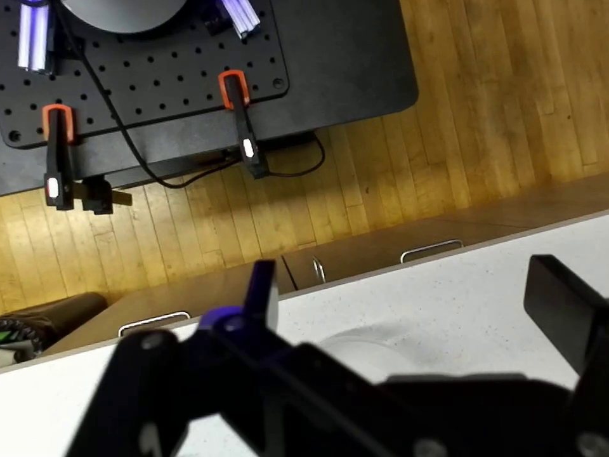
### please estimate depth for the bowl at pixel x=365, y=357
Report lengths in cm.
57 centimeters.

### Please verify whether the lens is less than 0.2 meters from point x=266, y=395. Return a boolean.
True

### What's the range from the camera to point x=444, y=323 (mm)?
607 millimeters.

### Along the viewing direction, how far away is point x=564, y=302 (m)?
0.14 meters.

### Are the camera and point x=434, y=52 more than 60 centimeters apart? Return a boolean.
True

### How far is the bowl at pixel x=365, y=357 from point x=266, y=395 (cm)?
49 centimeters.

